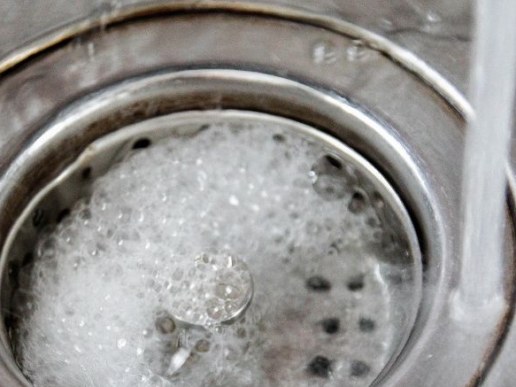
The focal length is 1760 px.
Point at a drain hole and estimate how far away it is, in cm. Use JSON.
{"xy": [207, 281], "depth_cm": 32.9}
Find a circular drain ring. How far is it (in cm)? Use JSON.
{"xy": [257, 76], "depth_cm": 32.6}
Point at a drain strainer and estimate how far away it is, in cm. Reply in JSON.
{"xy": [189, 260], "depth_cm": 33.2}
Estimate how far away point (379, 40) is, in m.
0.329
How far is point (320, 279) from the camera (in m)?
0.331
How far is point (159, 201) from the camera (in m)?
0.335
